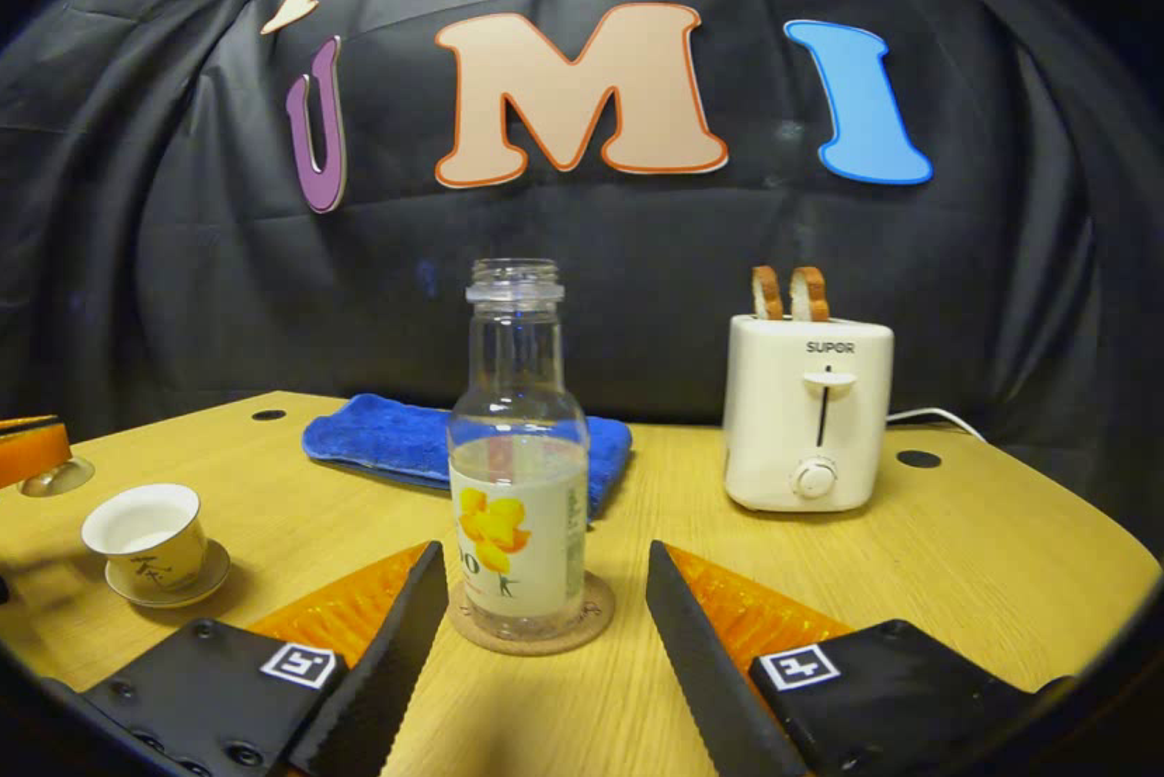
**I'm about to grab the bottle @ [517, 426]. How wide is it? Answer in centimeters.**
5.4 cm

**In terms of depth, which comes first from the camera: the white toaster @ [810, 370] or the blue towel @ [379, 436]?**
the white toaster

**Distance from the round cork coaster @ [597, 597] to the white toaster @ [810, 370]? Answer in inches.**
8.4 in

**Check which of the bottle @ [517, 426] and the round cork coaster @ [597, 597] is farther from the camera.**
the round cork coaster

